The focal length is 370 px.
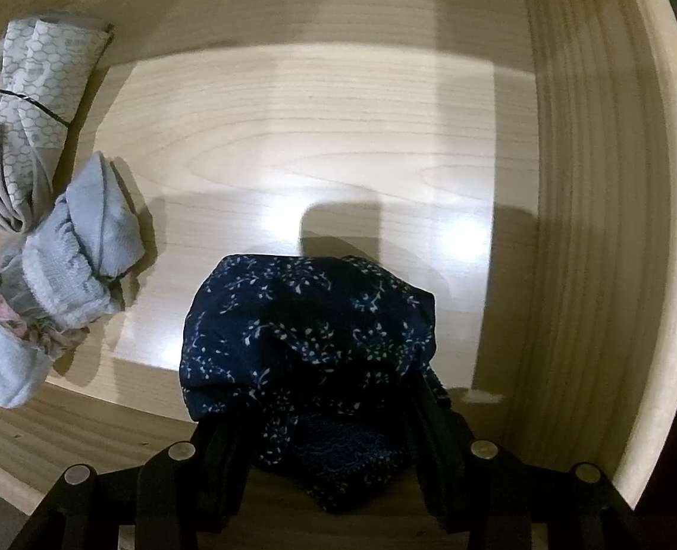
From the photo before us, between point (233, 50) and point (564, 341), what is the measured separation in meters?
0.181

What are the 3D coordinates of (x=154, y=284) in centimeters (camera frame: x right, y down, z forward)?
(-8.4, 0.4, 15.3)

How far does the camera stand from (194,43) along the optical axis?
0.459ft

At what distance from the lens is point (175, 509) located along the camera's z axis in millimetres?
57

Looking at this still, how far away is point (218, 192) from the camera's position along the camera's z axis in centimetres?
14.5

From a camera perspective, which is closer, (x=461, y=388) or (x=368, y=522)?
(x=368, y=522)

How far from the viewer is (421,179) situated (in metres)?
0.138

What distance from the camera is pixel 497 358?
0.474ft

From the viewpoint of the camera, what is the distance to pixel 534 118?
5.24 inches

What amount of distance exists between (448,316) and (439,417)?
0.059 meters

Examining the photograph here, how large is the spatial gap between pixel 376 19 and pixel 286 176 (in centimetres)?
8.3

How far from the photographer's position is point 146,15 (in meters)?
0.142

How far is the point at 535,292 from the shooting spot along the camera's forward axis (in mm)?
139

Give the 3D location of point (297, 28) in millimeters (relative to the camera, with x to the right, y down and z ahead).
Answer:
(-17, -110, 135)

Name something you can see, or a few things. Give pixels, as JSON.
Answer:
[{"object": "grey honeycomb-print roll", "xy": [29, 110]}, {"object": "wooden drawer", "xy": [600, 241]}, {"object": "pale blue lace roll", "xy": [77, 264]}]

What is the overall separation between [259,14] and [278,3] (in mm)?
10

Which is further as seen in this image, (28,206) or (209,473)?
(28,206)

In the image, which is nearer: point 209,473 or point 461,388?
point 209,473
